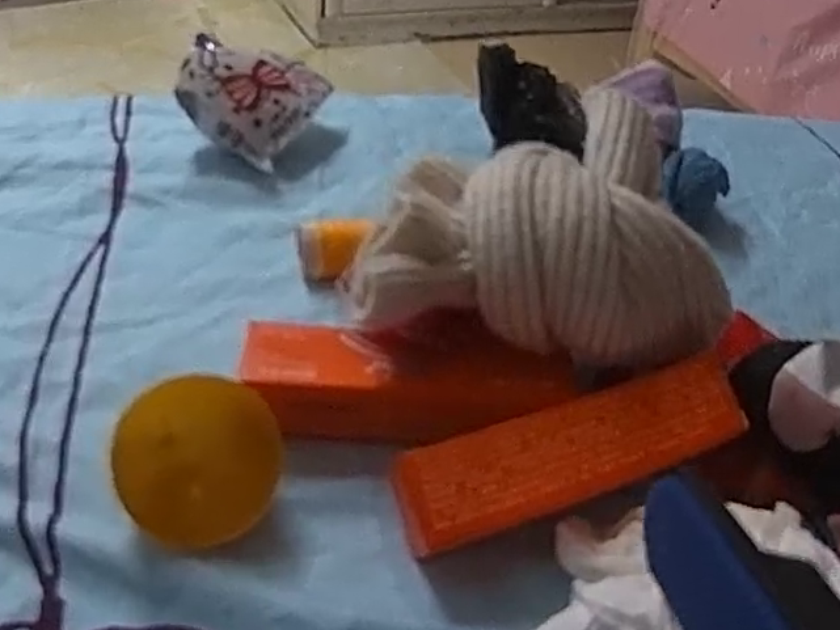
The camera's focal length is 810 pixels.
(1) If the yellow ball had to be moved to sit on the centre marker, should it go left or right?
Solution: right
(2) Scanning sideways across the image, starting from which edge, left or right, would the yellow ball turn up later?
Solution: right
